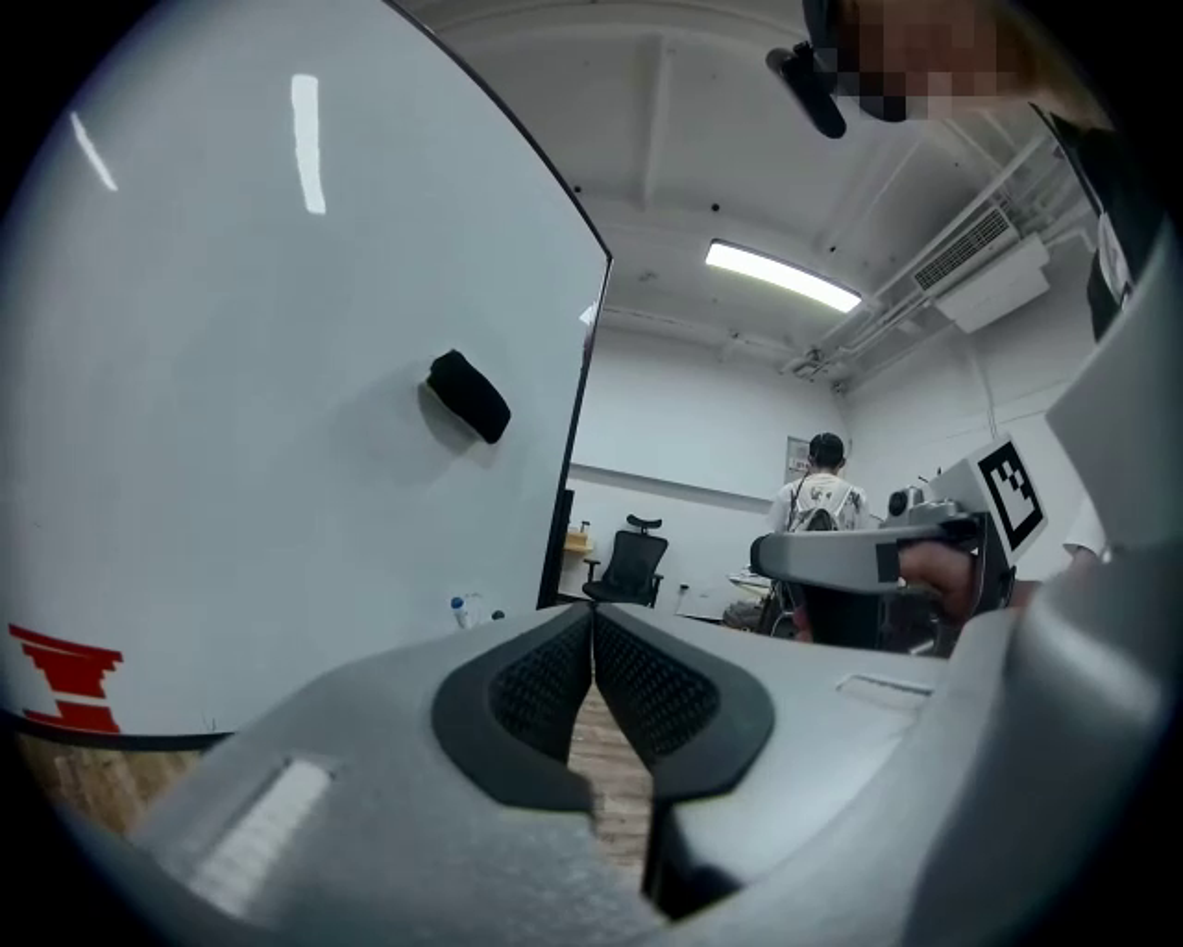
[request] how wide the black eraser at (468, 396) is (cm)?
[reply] 5.7 centimetres.
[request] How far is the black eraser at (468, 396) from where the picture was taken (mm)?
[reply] 288 millimetres.
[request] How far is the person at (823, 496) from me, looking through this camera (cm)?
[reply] 107.3 centimetres.
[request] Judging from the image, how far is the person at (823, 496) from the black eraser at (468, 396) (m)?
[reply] 1.464 metres.
